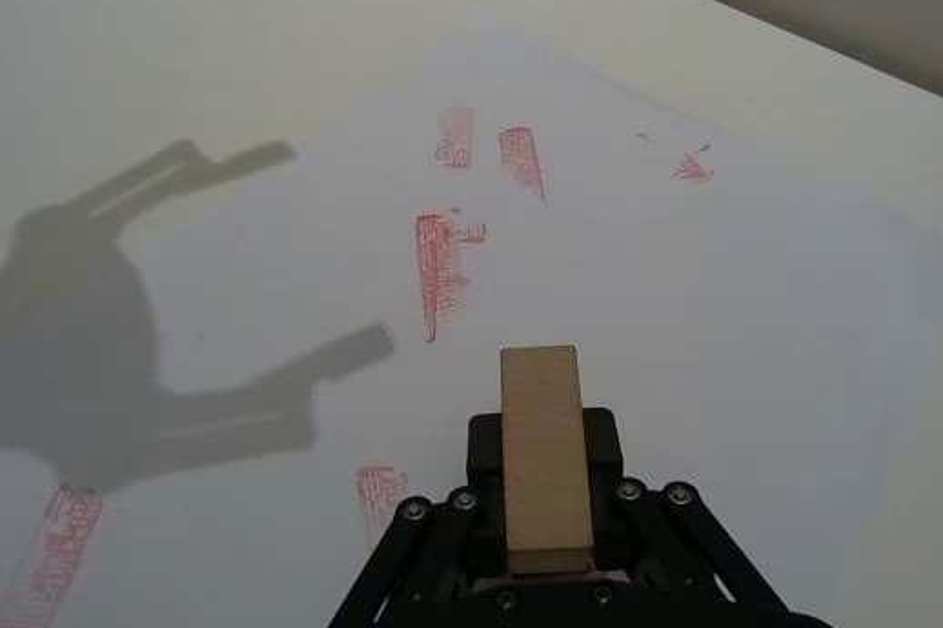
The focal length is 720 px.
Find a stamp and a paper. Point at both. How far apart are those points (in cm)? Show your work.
Stamp: pixel (44, 572), depth ~ 16.2 cm
Paper: pixel (756, 315), depth ~ 21.4 cm
Offset in the image plane ~ 18.7 cm
Depth offset = 21.4 - 16.2 = 5.2 cm
Distance = sqrt(offset in the image plane**2 + depth offset**2) = sqrt(18.7**2 + 5.2**2) = 19.4 cm
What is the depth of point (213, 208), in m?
0.23
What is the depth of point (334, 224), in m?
0.23
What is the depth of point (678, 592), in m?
0.12
